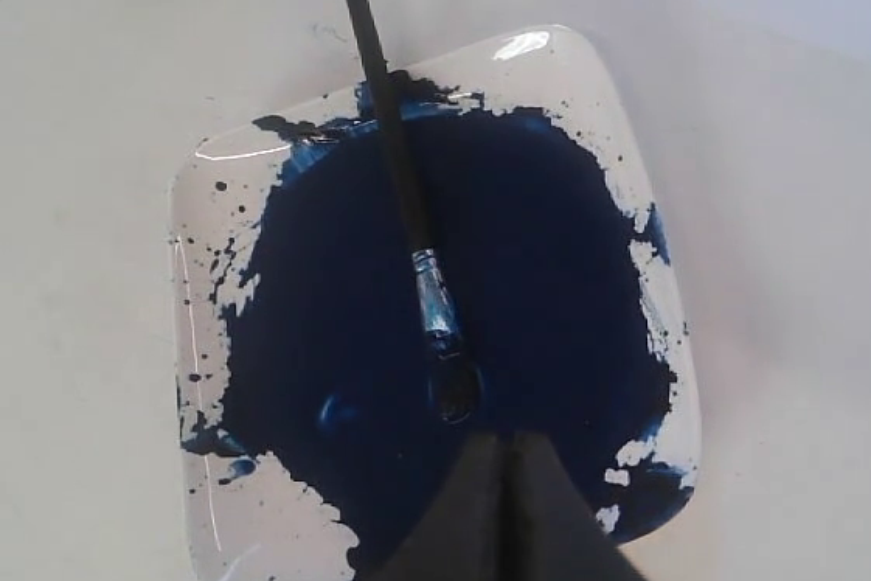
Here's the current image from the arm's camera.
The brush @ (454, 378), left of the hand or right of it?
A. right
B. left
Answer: B
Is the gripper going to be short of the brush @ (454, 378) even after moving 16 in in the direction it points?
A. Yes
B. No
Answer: B
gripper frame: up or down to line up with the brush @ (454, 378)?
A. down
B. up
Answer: A
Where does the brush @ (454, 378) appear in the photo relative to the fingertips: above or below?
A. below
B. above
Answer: B
